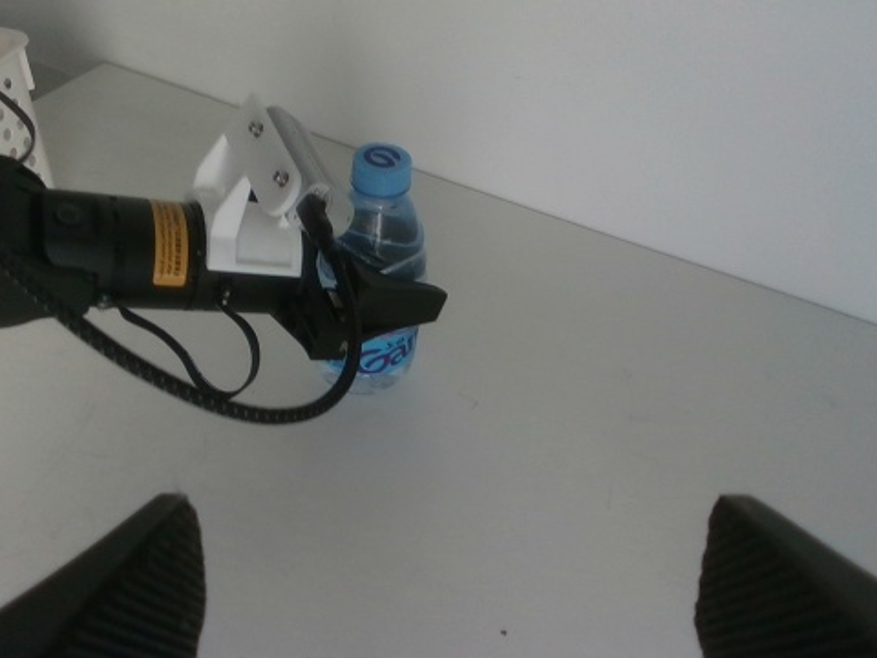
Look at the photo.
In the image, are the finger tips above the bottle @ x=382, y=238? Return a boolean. False
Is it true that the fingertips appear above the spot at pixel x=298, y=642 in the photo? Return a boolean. True
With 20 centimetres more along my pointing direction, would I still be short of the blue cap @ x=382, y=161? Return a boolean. True
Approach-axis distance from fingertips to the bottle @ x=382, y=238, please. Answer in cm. 34.8 centimetres
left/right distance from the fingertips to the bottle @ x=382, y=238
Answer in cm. Left by 2.5 centimetres
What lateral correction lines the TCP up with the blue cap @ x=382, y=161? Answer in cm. Left by 2.5 centimetres
